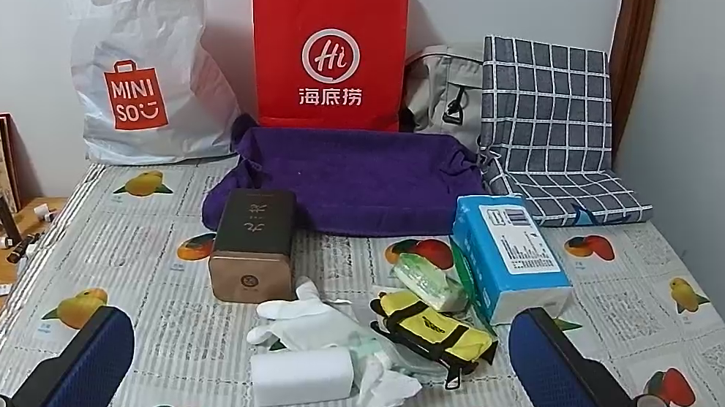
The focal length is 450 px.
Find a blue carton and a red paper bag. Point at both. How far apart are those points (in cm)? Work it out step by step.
Blue carton: pixel (514, 267), depth ≈ 42.4 cm
Red paper bag: pixel (328, 32), depth ≈ 63.1 cm
Gap in the image plane ≈ 35.8 cm
Depth gap = 63.1 - 42.4 = 20.7 cm
Total distance = √(gap in the image plane² + depth gap²) = √(35.8² + 20.7²) = 41.4 cm
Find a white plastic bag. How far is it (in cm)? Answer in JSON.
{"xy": [156, 99], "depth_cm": 58.2}
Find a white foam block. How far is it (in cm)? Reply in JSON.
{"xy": [283, 375], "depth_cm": 33.9}
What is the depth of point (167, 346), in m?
0.394
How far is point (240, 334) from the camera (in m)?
0.416
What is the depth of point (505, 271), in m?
0.420
